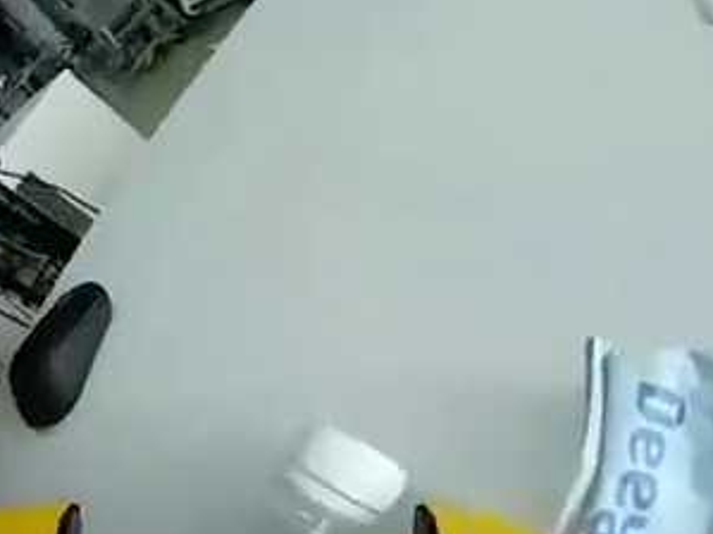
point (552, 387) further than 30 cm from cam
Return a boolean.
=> False
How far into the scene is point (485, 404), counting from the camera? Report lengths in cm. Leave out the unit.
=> 14.6
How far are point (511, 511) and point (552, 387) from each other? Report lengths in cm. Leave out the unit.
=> 3.7
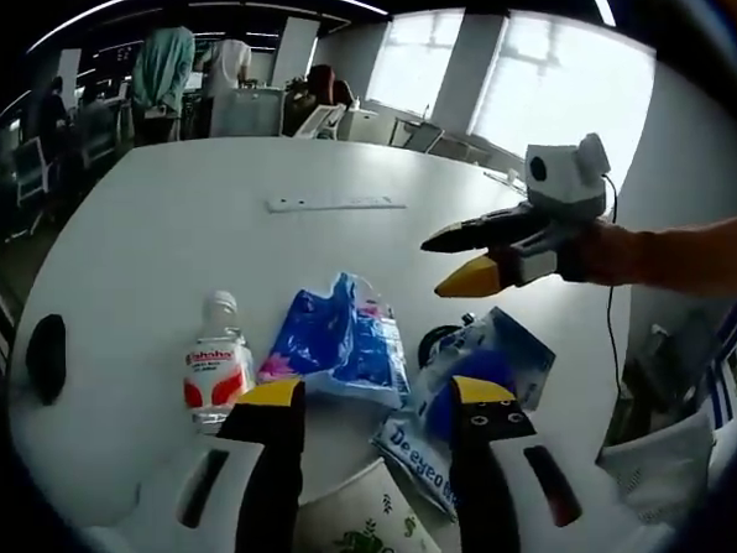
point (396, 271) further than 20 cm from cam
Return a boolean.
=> True
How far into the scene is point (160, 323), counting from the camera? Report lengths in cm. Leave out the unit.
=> 19.6
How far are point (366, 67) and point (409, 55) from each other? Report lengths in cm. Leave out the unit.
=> 104.1
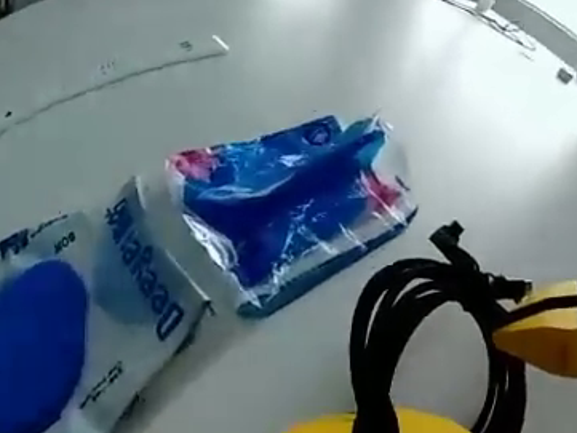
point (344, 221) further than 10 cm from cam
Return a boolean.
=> True
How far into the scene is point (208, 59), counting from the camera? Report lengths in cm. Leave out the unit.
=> 30.6
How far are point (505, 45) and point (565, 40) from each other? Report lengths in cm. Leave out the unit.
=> 129.3
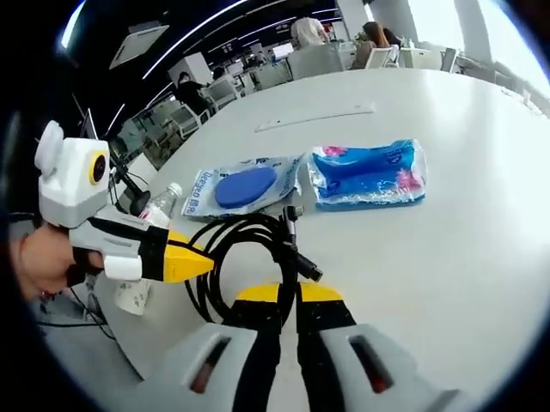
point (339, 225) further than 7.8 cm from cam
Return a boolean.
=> True
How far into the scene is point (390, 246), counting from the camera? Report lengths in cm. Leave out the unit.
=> 14.6
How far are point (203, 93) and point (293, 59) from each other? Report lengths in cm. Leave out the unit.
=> 211.3
